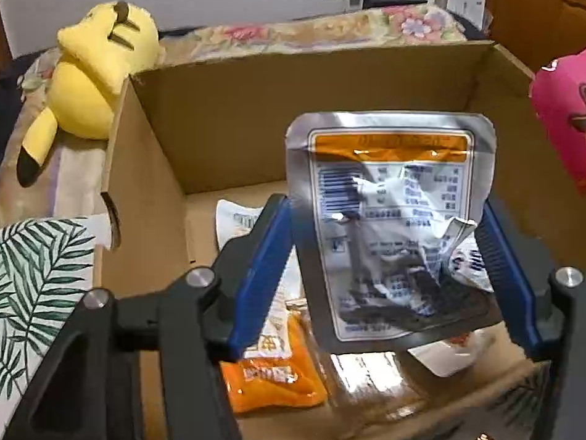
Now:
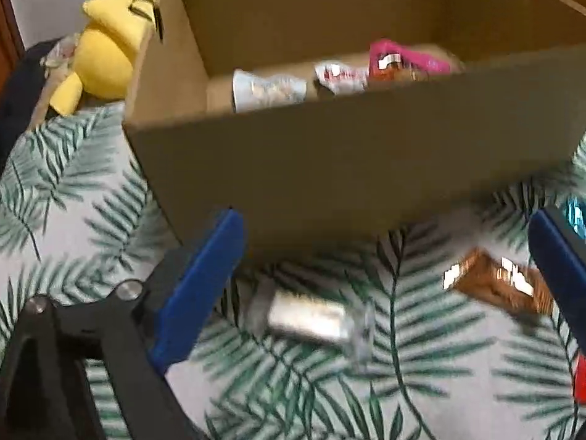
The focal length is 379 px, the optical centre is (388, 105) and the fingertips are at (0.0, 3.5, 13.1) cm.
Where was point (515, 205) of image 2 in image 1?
[528, 388]
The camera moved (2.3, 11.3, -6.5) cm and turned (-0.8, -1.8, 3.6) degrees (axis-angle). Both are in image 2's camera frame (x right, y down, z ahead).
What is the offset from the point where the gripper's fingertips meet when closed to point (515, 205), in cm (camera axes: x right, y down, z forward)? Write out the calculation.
Match in image 1: (528, 388)
Lens distortion: too large to triangulate
Depth by eye ≈ 26.7 cm
Right of the camera ≈ 9.6 cm
Down from the camera ≈ 7.5 cm
From the fingertips = (right, down, depth) - fingertips = (9.6, 7.5, 26.7) - (0.0, 3.5, 13.1) = (9.6, 4.0, 13.6) cm
If I closed now, would that point be between the fingertips? no
